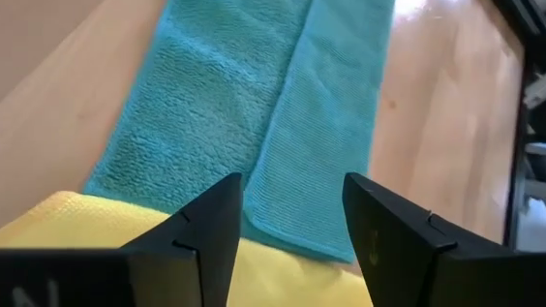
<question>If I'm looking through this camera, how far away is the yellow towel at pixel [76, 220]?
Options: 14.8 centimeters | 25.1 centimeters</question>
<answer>14.8 centimeters</answer>
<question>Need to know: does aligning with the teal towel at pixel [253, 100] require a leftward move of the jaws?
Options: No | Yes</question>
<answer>Yes</answer>
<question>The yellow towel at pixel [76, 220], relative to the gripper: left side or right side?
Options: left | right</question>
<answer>left</answer>
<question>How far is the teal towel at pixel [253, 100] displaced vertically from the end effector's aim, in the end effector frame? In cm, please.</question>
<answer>Up: 0.4 centimeters</answer>
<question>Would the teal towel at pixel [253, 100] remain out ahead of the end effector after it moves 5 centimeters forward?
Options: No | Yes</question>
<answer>Yes</answer>
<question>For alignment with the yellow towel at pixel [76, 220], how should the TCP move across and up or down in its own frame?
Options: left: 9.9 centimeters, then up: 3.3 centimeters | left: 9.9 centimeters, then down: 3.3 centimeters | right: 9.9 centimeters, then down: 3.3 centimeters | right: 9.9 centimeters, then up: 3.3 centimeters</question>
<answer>left: 9.9 centimeters, then down: 3.3 centimeters</answer>
